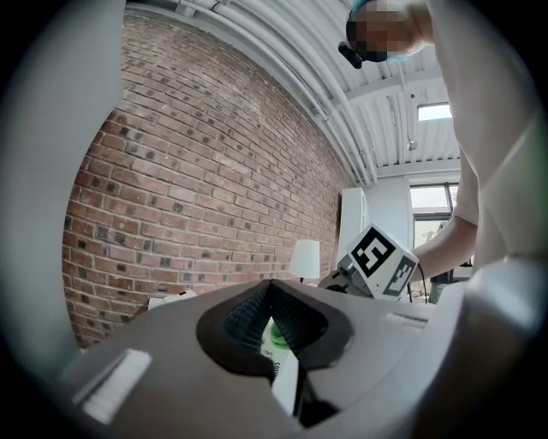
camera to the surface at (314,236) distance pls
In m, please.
1.25 meters

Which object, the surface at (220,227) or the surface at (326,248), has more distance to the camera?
the surface at (326,248)

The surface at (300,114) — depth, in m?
1.16 meters

